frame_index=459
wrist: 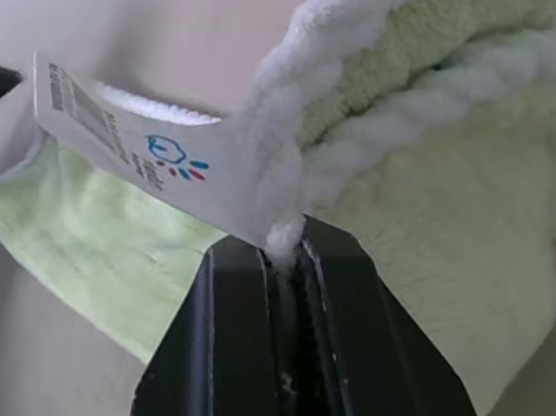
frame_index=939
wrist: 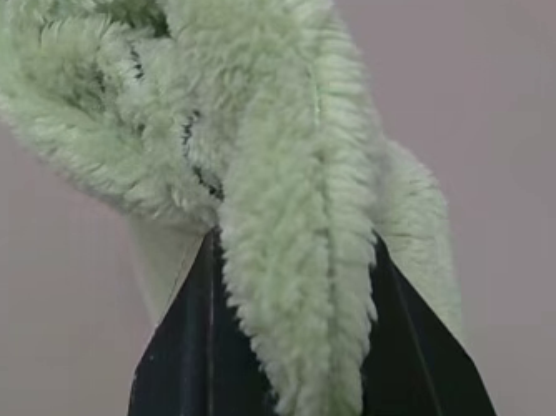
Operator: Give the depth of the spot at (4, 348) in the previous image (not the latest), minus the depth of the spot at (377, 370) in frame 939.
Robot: 31.4 cm.
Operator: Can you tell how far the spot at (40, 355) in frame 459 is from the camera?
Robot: 35.3 cm.
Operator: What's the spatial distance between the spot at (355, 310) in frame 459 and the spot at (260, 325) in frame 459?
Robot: 1.1 cm.
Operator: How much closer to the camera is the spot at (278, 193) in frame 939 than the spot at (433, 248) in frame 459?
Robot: 6.1 cm.
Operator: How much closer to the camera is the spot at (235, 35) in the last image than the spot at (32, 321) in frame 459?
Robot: 29.6 cm.
